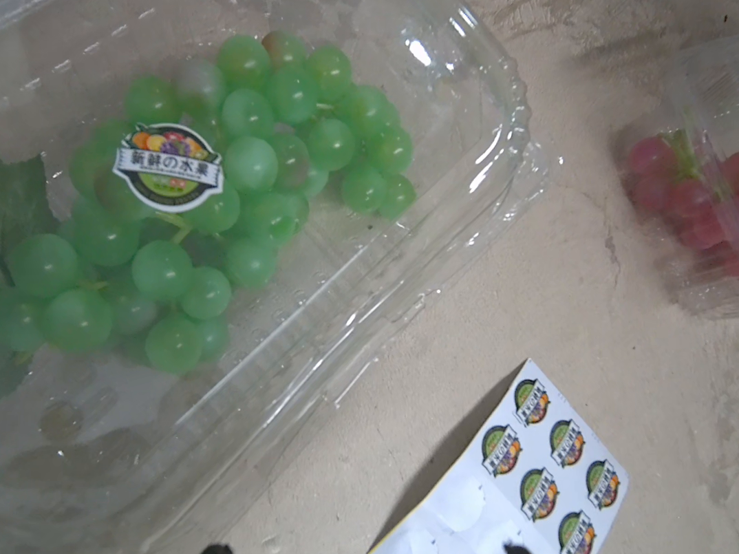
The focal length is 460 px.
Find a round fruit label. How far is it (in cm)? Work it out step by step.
Pixel: (170, 164)
Edges: (138, 197), (200, 136)
Size in the image = √((200 - 138)² + (197 - 136)²) = 87 px
Physical size ≈ 2.1 cm
Depth = focal length · physical size / size in the image = 460 · 2.1 / 87 = 11.1 cm
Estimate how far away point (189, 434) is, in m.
0.180
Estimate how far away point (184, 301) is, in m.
0.156
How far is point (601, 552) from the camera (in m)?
0.216
